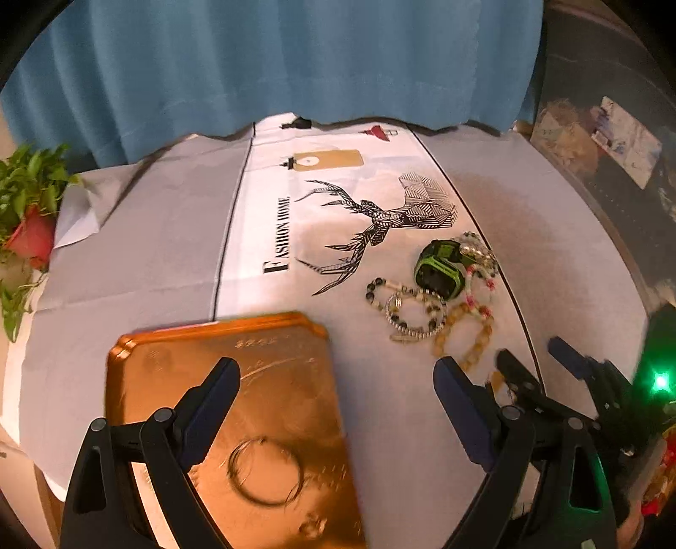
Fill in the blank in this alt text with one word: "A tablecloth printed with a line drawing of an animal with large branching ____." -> Antlers
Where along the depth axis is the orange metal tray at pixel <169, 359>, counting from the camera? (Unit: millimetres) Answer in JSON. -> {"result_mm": 223}
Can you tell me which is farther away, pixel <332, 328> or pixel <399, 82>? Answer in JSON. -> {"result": "pixel <399, 82>"}
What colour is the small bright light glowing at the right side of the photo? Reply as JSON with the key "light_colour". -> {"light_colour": "green"}
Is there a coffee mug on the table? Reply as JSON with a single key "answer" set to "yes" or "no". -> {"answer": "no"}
